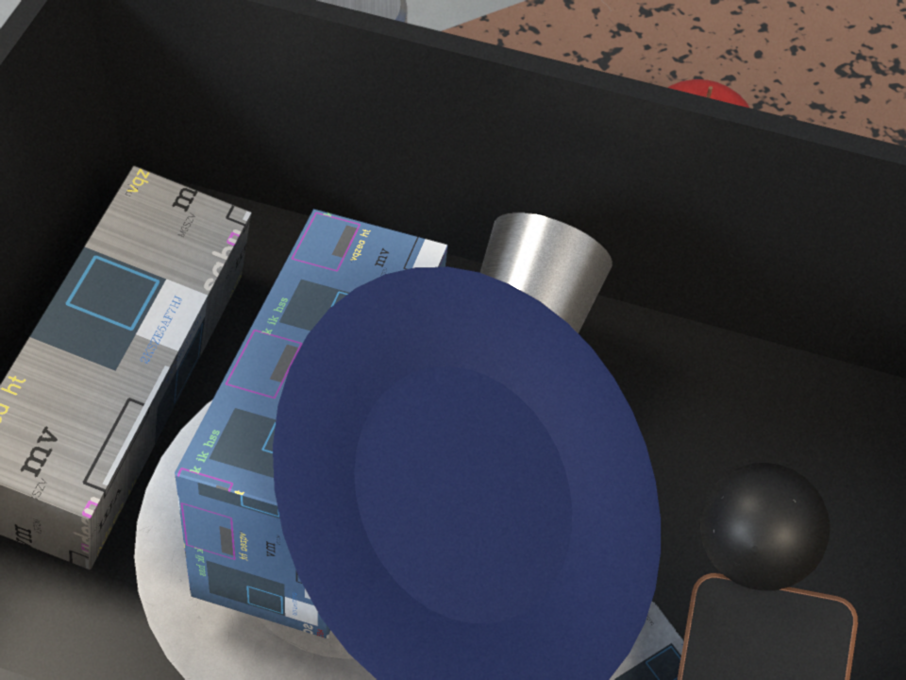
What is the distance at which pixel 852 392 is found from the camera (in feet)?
2.668

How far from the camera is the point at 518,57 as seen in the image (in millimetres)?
724

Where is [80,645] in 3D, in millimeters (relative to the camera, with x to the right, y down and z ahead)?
(-189, 155, 706)

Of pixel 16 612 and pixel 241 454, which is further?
pixel 16 612

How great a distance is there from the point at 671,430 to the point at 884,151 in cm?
19.8

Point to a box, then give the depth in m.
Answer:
[112,362], 0.722 m

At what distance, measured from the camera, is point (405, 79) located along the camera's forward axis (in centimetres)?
75.2

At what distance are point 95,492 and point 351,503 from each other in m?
0.190

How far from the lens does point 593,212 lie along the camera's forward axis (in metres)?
0.790

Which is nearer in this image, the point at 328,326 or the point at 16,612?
the point at 328,326

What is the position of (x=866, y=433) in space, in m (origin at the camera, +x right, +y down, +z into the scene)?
(0.237, 0.053, 0.797)

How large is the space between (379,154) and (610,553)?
11.91 inches

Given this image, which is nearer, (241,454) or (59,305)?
(241,454)

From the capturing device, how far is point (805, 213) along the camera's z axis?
0.739m

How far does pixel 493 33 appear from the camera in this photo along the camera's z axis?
980 millimetres

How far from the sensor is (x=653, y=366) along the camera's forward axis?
2.683 ft

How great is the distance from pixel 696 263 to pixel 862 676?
0.243 meters

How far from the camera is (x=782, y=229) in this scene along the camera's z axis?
29.67 inches
